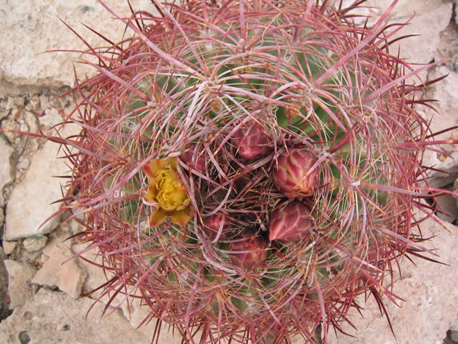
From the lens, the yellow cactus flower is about 0.379 m away.
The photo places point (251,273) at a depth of 0.417 m.
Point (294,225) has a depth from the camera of 0.391 m.
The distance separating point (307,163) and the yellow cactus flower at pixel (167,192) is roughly 0.099 m.
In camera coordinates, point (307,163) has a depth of 0.381 m.
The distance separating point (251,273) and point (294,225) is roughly 0.055 m.
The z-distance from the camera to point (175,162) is 0.388 m.
